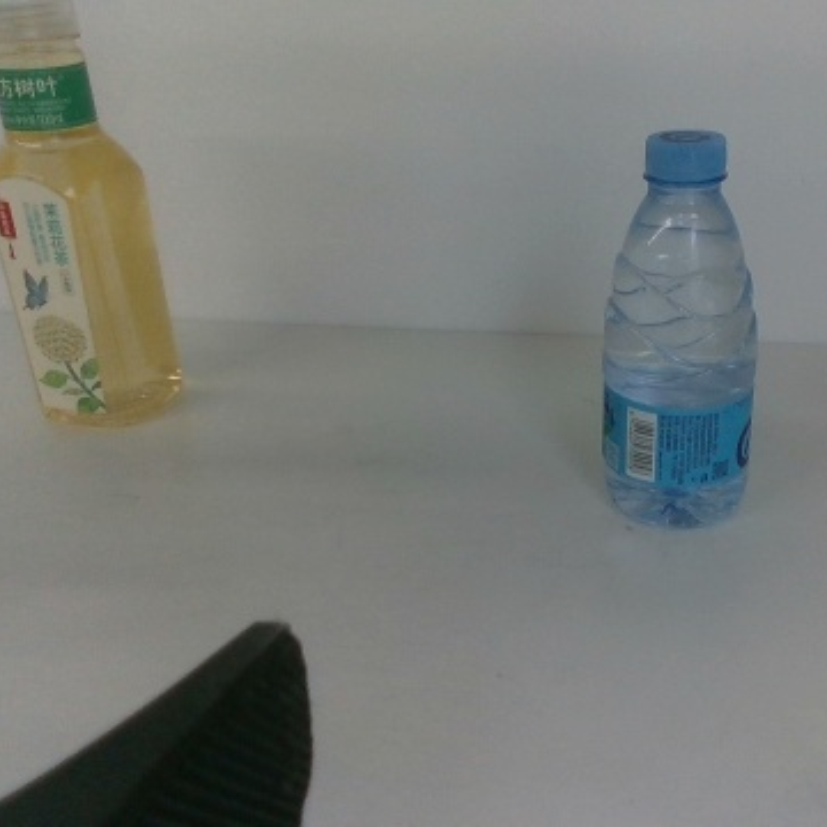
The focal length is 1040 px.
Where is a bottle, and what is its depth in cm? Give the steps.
Location: (676, 318)
Opposite edges: (679, 132), (679, 527)
Size in pixels = 527 - 132 = 395 px
Physical size ≈ 16.4 cm
Depth = focal length × physical size / size in pixels = 1040 × 16.4 / 395 = 43.2 cm
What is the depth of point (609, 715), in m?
0.347
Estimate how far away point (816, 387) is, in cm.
58.4
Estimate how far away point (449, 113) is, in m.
0.600
